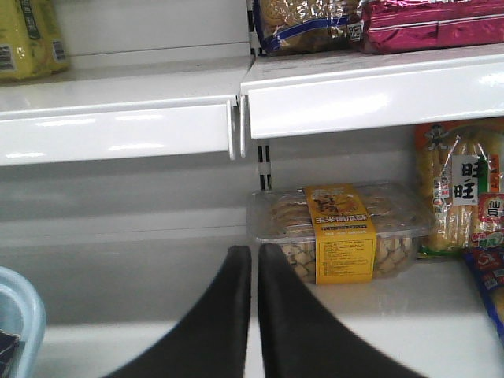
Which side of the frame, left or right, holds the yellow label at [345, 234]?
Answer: right
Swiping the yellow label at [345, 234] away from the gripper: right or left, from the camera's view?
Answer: right
